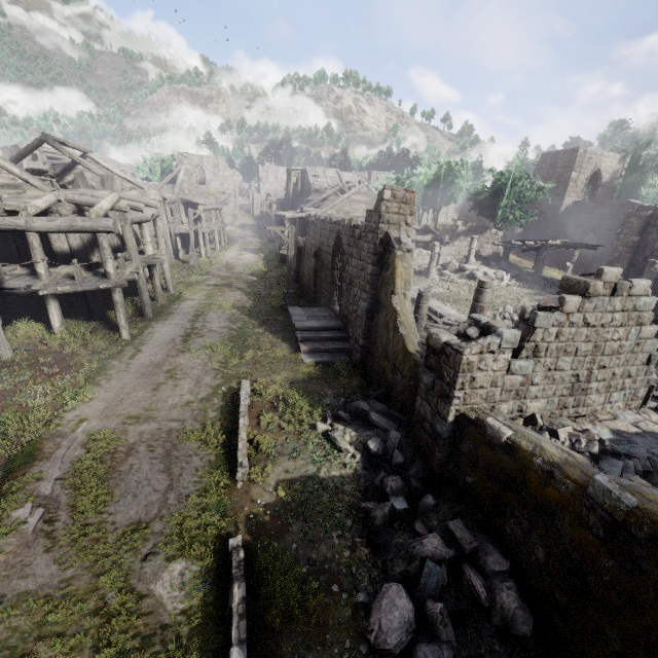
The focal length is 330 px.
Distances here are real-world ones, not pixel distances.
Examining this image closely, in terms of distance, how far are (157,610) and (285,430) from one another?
492 cm

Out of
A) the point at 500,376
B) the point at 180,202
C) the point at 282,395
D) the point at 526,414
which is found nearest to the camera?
the point at 500,376

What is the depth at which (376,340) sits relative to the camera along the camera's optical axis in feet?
40.1

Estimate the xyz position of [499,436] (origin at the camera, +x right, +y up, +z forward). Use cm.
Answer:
(340, -215, 657)

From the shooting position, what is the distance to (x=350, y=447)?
9258 mm

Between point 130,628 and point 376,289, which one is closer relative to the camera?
point 130,628

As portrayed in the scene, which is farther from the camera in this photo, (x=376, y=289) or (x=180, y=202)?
(x=180, y=202)

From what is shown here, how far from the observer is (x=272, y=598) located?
5523 millimetres

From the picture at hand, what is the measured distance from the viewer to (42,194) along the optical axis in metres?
13.8

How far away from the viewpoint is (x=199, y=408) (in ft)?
33.2

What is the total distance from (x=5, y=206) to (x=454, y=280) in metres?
24.2

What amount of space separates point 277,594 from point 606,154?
4229 cm

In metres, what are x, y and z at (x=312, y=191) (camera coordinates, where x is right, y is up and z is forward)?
(-2.31, 18.68, 44.78)

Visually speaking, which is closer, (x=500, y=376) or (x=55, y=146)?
(x=500, y=376)

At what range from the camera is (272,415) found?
405 inches

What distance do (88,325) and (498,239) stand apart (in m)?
31.1

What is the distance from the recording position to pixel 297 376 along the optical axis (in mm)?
12539

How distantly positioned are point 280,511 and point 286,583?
1627 millimetres

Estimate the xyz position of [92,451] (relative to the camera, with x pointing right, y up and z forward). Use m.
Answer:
(-5.96, -3.09, 8.27)

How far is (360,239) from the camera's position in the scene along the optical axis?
13.6 metres

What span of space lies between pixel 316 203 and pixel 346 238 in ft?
82.1

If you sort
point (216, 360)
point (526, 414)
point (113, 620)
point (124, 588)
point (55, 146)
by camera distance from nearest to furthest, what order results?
point (113, 620)
point (124, 588)
point (526, 414)
point (216, 360)
point (55, 146)

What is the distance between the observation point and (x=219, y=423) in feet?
32.0
